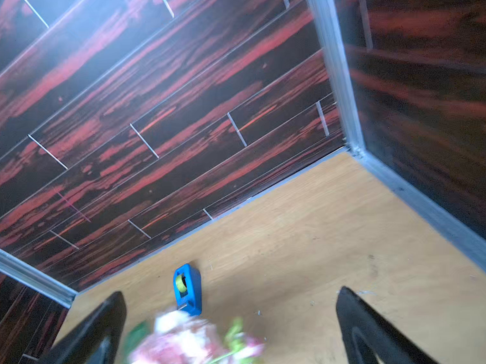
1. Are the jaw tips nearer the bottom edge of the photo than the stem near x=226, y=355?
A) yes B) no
B
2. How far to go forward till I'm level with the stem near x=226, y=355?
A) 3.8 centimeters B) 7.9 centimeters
B
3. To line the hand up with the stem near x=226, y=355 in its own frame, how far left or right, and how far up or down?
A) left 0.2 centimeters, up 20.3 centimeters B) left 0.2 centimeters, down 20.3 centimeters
B
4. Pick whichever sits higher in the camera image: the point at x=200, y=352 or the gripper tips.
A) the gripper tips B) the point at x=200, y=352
A
